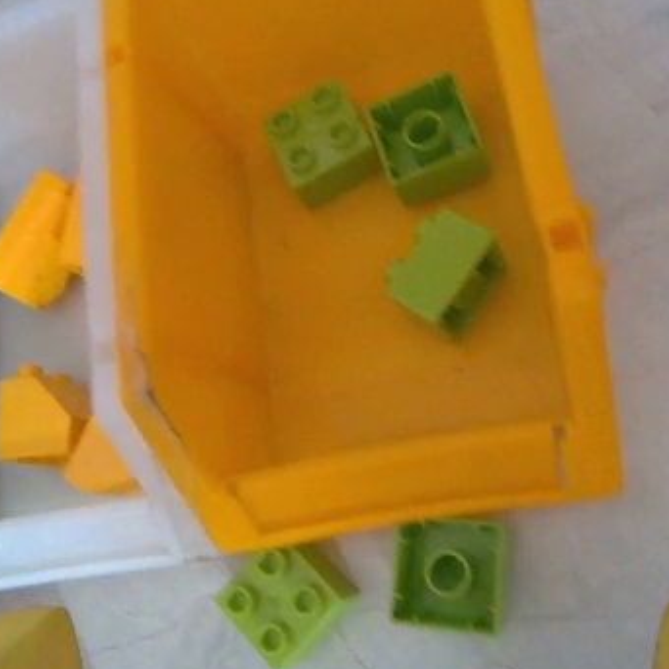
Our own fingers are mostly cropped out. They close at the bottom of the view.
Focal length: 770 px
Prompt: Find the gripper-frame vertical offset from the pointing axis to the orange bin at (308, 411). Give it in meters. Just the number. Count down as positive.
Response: 0.062

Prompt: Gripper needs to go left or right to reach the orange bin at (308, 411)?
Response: left

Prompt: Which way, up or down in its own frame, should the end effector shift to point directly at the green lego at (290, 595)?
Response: down

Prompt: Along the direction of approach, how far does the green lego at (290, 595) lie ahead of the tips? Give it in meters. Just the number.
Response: 0.110

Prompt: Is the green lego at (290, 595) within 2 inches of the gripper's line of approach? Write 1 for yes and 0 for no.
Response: 0

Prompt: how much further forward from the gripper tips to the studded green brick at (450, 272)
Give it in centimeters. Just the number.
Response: 14.7

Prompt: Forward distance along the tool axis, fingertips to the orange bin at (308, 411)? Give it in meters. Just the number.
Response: 0.161

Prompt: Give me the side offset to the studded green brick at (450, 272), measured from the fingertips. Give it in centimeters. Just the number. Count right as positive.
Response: 2.7

